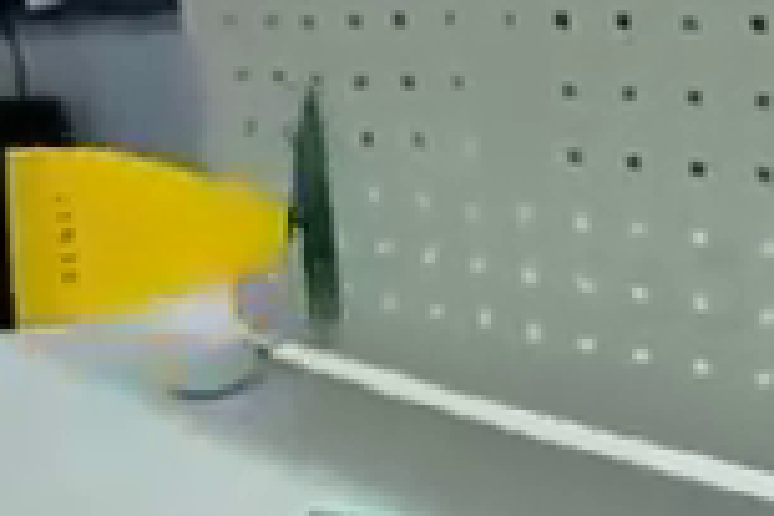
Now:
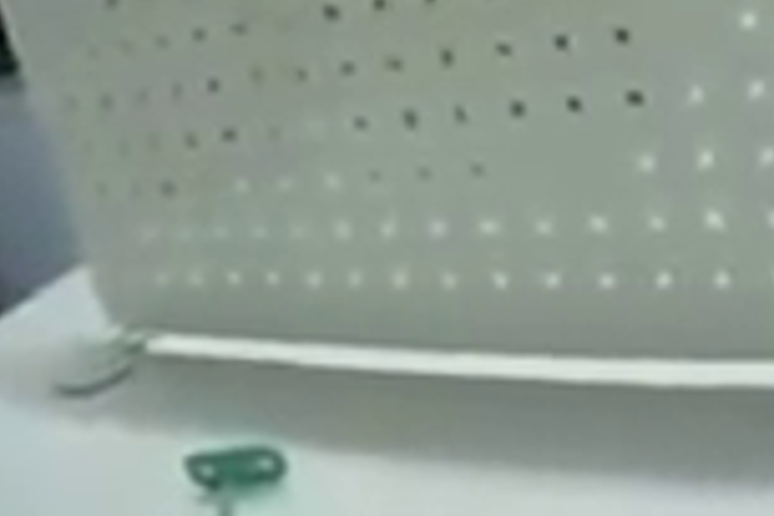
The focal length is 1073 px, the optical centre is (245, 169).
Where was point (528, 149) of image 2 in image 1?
[739, 223]
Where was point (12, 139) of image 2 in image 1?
[162, 83]
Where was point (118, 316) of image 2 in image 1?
[244, 313]
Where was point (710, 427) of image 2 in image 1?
out of view
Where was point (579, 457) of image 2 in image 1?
out of view
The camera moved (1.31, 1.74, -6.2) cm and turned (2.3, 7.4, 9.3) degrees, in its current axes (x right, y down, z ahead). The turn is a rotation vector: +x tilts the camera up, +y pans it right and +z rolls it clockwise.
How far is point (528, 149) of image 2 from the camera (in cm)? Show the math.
Match in image 1: (739, 223)
Lens distortion: too large to triangulate
Depth by eye ≈ 43.0 cm
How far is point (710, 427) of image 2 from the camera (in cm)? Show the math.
Match in image 1: out of view, so can't triangulate
Depth by eye ≈ 38.6 cm
